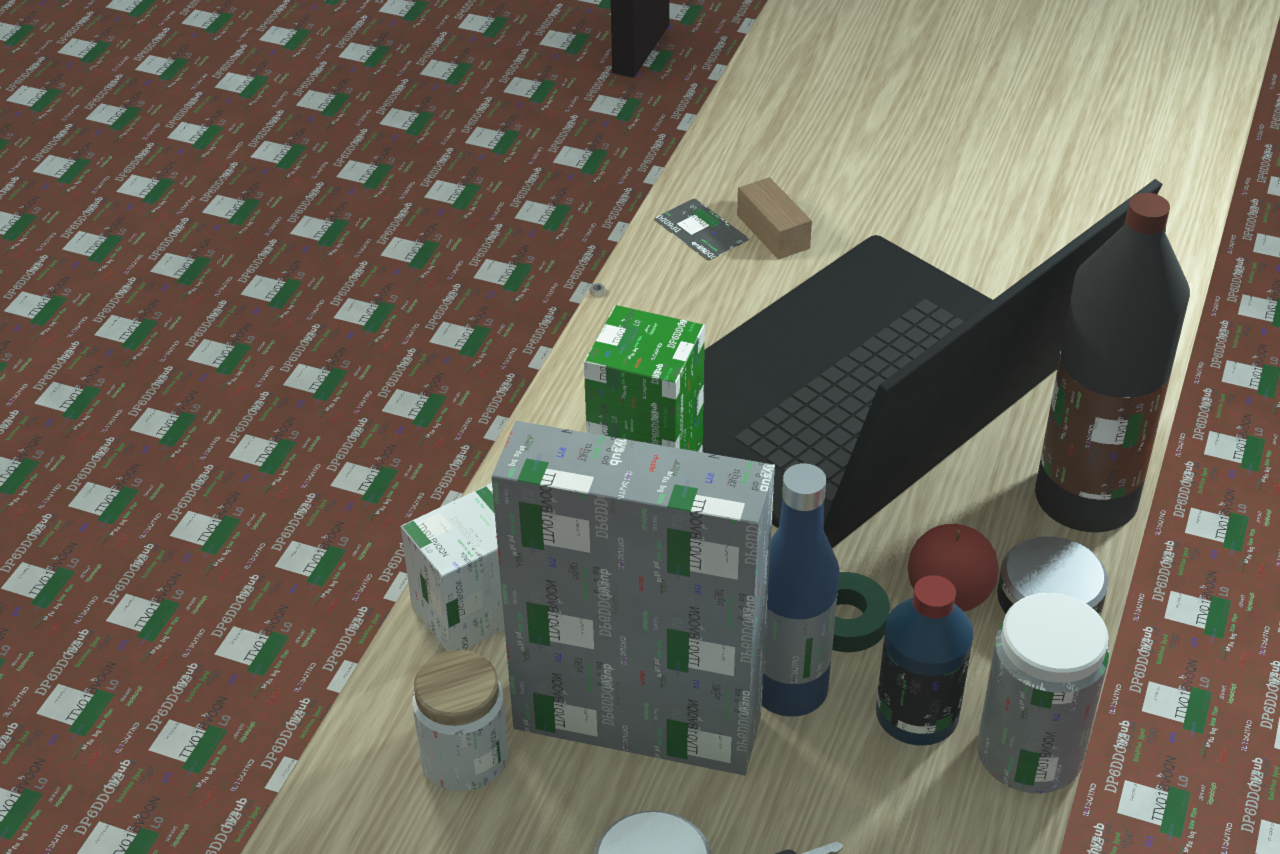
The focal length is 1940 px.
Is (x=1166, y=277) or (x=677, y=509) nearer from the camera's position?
(x=677, y=509)

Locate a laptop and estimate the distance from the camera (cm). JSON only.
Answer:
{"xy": [860, 337], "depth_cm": 179.8}

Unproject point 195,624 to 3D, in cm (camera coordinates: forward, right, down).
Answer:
(238.8, -54.6, 24.3)

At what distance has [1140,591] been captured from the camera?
7.919ft

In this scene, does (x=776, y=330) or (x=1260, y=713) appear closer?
(x=776, y=330)

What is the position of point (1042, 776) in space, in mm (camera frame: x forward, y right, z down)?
(1424, 295, 256)

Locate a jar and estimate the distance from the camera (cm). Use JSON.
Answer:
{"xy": [1042, 692], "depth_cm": 135.8}

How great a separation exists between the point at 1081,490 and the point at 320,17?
7.023 ft

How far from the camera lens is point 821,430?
5.604 feet

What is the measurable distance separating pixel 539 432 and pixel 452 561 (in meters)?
0.201

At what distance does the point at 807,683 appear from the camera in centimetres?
147.3

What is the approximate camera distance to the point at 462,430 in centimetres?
263.2

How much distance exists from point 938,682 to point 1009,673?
71 mm

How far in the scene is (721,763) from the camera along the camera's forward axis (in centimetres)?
145.5

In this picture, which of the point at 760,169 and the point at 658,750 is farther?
the point at 760,169

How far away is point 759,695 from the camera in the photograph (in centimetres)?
146.0

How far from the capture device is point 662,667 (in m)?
1.394

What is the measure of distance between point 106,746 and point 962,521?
1.120 metres

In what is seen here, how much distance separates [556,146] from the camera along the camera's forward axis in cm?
310.0
